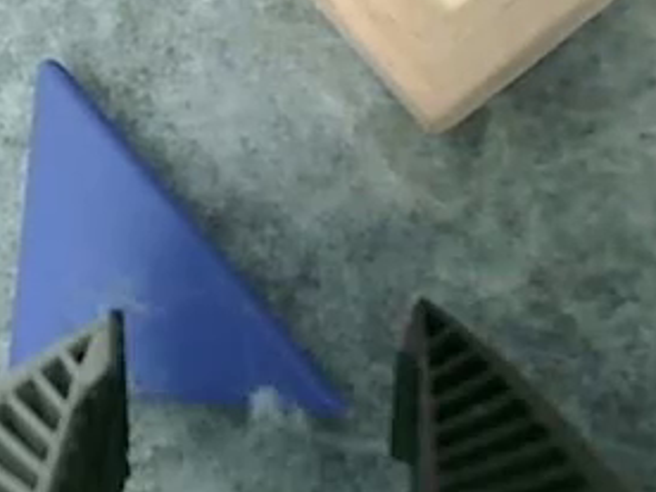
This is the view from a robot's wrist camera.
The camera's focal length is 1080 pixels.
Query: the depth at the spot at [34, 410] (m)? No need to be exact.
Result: 0.11 meters.
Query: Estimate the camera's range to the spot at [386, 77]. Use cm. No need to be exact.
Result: 13 centimeters.
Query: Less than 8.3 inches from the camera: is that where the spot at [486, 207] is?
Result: Yes.
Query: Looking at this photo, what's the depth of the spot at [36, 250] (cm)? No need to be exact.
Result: 14 centimeters.
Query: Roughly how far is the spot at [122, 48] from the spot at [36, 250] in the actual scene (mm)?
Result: 32 millimeters.
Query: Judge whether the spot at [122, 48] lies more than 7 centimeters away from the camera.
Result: Yes.
